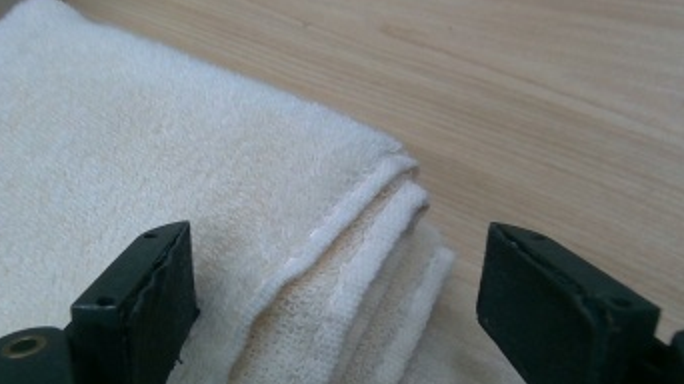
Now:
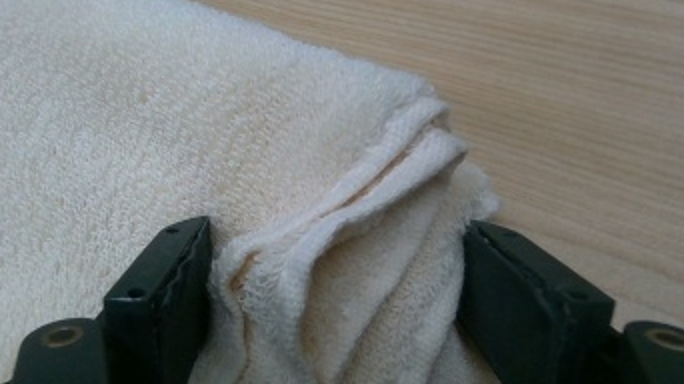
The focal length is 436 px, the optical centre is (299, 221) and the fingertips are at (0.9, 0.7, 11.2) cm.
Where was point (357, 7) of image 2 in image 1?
[340, 77]
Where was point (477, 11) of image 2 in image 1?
[439, 92]
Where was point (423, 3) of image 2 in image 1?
[396, 80]
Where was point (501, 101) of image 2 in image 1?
[455, 172]
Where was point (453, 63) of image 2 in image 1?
[416, 135]
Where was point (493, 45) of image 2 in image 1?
[451, 123]
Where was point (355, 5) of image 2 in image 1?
[338, 75]
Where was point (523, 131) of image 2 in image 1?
[471, 199]
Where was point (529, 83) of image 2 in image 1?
[478, 159]
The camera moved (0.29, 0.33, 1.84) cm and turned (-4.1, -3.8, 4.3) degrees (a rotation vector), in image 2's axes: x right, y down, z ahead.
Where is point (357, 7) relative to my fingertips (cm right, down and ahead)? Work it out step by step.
In image 1: (340, 77)
Lens distortion: small
Corrected for the turn = (340, 77) rotated by (4.1, 3.8, -4.3) degrees = (358, 36)
Shift in y = 36 − 7 = 29 px
Pixels from centre = 36 − 221 = -185 px
Depth = (focal length × move down − pixels from centre × move ahead) ÷ shift = (436 × 0.33 − (-185) × 1.84) ÷ 29 = (143.88 − (-340.4)) ÷ 29 = 484.28 ÷ 29 = 16.7 cm
Right of the camera = (x − centre x) × depth ÷ focal length = (357 − 299) × 16.7 ÷ 436 = 2.2 cm
Down from the camera = (y − centre y) × depth ÷ focal length = (7 − 221) × 16.7 ÷ 436 = -8.2 cm
Offset = (right, down, depth) − fingertips = (2.2, -8.2, 16.7) − (0.9, 0.7, 11.2) = (1.3, -8.9, 5.5) cm
Would closing now pinch that exact spot? no
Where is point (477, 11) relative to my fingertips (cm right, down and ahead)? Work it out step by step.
In image 1: (439, 92)
Lens distortion: small
Corrected for the turn = (439, 92) rotated by (4.1, 3.8, -4.3) degrees = (464, 42)
Shift in y = 42 − 11 = 31 px
Pixels from centre = 42 − 221 = -179 px
Depth = (focal length × move down − pixels from centre × move ahead) ÷ shift = (436 × 0.33 − (-179) × 1.84) ÷ 31 = (143.88 − (-329.36)) ÷ 31 = 473.24 ÷ 31 = 15.3 cm
Right of the camera = (x − centre x) × depth ÷ focal length = (477 − 299) × 15.3 ÷ 436 = 6.2 cm
Down from the camera = (y − centre y) × depth ÷ focal length = (11 − 221) × 15.3 ÷ 436 = -7.4 cm
Offset = (right, down, depth) − fingertips = (6.2, -7.4, 15.3) − (0.9, 0.7, 11.2) = (5.3, -8.1, 4.1) cm
Would closing now pinch that exact spot? no
